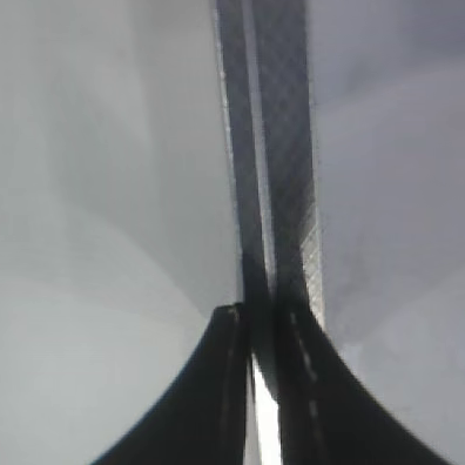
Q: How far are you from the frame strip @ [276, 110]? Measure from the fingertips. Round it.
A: About 2 inches.
